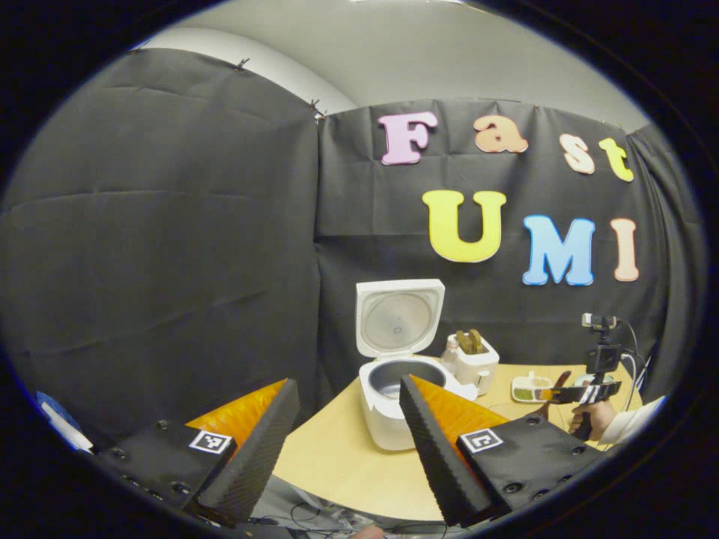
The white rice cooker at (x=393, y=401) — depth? 437 mm.
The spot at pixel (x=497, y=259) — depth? 871 mm.
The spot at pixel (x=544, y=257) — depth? 769 mm.
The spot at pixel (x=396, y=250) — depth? 1033 mm.
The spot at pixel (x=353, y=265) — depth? 1106 mm.
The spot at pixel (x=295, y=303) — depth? 1006 mm.
